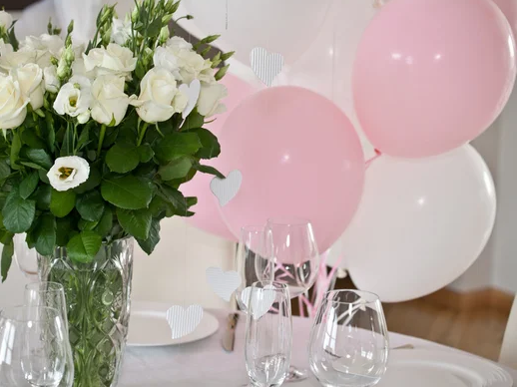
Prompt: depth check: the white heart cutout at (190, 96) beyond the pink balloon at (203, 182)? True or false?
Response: false

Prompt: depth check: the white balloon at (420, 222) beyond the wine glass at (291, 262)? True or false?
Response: true

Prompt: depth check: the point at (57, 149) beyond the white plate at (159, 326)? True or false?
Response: false

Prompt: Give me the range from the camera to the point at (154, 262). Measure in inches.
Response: 96.7 in

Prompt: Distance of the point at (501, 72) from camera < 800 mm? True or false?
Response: false

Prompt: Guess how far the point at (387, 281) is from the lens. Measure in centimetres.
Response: 197.8 cm

